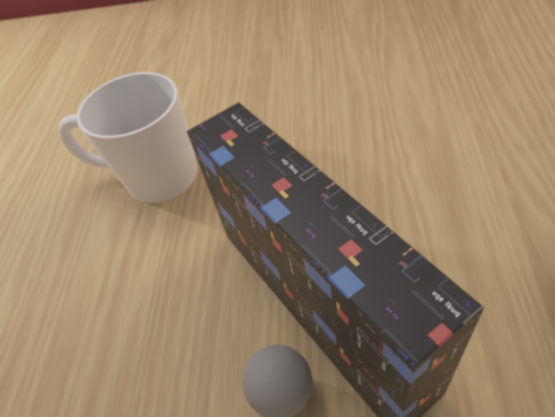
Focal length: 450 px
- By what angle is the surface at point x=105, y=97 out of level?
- about 88°
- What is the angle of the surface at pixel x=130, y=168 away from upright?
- about 5°
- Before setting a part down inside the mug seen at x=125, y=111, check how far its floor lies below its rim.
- about 7.6 cm
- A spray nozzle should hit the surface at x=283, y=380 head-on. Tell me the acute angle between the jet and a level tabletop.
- about 66°
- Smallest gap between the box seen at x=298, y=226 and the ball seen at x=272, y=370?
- about 1.5 cm
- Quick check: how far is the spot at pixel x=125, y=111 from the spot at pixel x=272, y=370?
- about 25.8 cm
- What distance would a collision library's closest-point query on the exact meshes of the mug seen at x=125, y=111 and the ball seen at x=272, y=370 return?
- about 16.6 cm
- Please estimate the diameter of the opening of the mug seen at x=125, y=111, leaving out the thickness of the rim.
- about 7.4 cm
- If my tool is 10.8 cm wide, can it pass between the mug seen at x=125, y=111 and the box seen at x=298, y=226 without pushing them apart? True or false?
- false
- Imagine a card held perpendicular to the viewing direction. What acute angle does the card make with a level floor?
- about 40°
